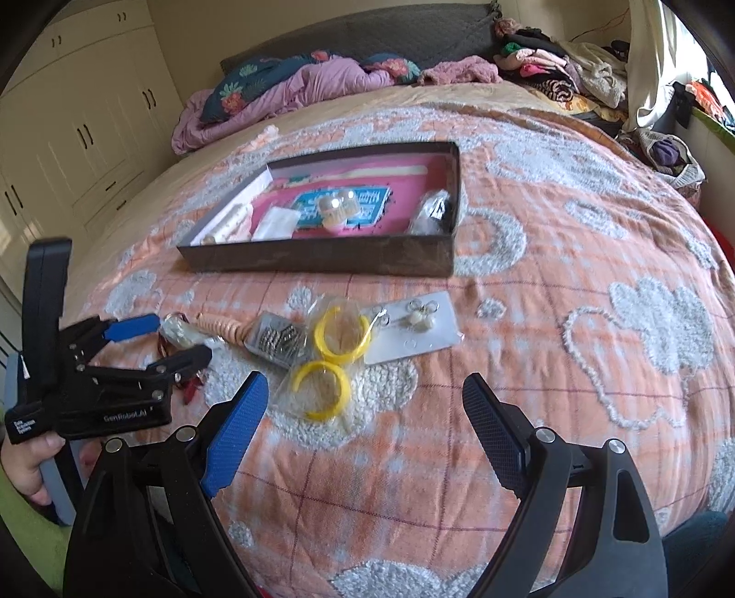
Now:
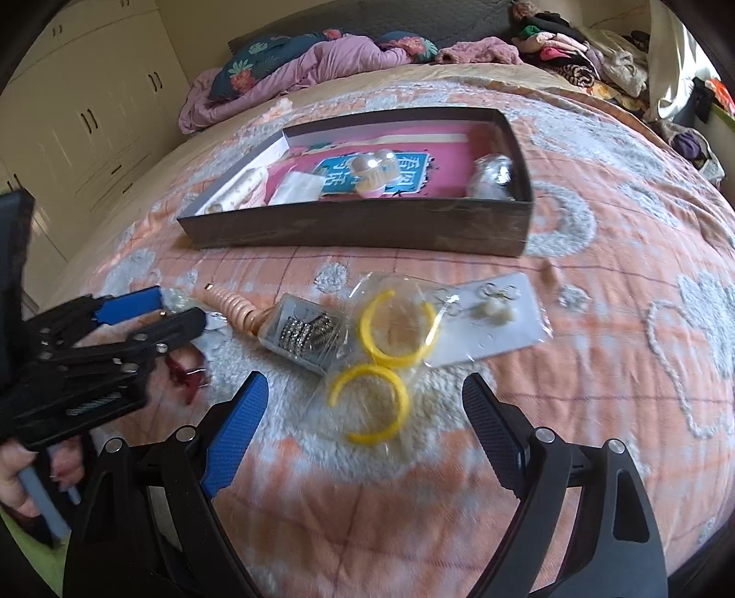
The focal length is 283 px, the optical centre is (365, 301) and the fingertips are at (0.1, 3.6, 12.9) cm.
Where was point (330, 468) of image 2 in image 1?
[293, 439]
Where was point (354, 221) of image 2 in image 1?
[318, 253]
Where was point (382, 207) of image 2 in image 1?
[338, 243]
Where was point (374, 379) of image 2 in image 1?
[324, 371]
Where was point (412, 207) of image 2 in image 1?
[360, 243]
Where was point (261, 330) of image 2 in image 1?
[246, 338]
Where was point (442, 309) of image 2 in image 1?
[374, 321]
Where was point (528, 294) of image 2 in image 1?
[449, 307]
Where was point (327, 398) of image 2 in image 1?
[291, 386]
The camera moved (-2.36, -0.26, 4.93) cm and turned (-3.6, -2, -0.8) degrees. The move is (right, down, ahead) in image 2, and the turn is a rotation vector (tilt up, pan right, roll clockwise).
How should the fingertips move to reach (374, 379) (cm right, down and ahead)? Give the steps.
Match in image 1: (324, 371)
Lens distortion: small
With the camera's turn undone = (324, 371) rotated by (3.6, 2, 0.8) degrees = (334, 352)
Parallax in x = 334 - 374 = -40 px
Pixels from centre = 334 - 365 = -31 px
Depth = (focal length × move right - pixels from centre × move ahead) / parallax = (283 × (-2.36) - (-31) × 4.93) / (-40) = (-667.88 - (-152.83)) / (-40) = -515.05 / (-40) = 12.9 cm
Right of the camera = (x - centre x) × depth / focal length = (374 - 365) × 12.9 / 283 = 0.4 cm
Down from the camera = (y - centre y) × depth / focal length = (379 - 301) × 12.9 / 283 = 3.6 cm
From the fingertips = (right, down, depth) - fingertips = (0.4, 3.6, 12.9) - (0.1, 3.6, 12.9) = (0.3, 0.0, 0.0) cm
Would the fingertips close on that exact spot? yes
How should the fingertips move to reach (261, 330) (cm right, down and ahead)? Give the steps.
Match in image 1: (246, 338)
Lens distortion: too large to triangulate
Depth by eye ≈ 14.9 cm
Right of the camera ≈ -5.8 cm
Down from the camera ≈ 1.6 cm
From the fingertips = (right, down, depth) - fingertips = (-5.8, 1.6, 14.9) - (0.1, 3.6, 12.9) = (-5.9, -2.0, 2.0) cm
Would the fingertips close on that exact spot? no
